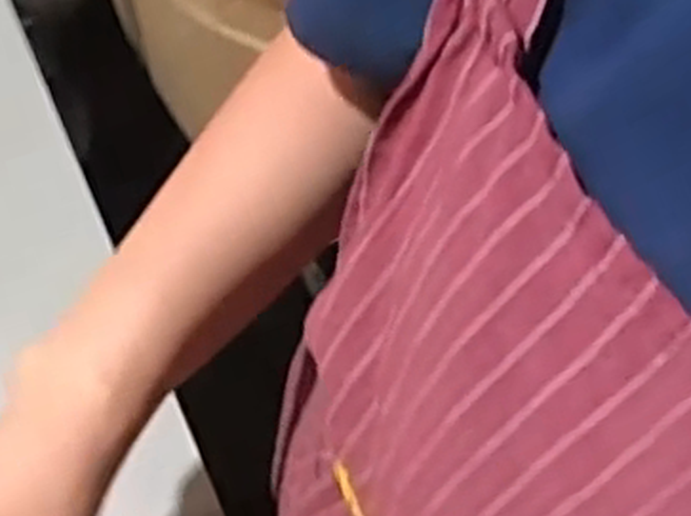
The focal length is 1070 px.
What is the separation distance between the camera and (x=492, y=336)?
25.6cm

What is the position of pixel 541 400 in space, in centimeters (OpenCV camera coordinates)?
(4.4, 3.3, 24.8)

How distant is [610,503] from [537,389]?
0.098 ft

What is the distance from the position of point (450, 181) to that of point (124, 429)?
16.6cm

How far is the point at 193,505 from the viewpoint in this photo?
1.700 feet

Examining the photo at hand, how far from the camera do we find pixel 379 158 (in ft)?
0.989

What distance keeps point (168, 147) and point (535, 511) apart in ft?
3.595

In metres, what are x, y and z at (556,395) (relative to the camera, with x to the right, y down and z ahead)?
(0.047, 0.031, 0.245)

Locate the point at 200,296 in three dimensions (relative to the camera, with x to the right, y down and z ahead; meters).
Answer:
(-0.055, 0.015, 0.402)

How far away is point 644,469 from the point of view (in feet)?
0.750

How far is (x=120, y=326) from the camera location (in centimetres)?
38.9

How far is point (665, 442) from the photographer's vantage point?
0.224 meters

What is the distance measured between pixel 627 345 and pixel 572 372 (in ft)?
0.051

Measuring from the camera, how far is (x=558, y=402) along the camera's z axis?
0.804ft

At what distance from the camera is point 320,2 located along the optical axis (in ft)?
1.312

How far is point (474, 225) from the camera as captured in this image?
0.258 meters

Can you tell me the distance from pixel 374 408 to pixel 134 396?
10.5cm
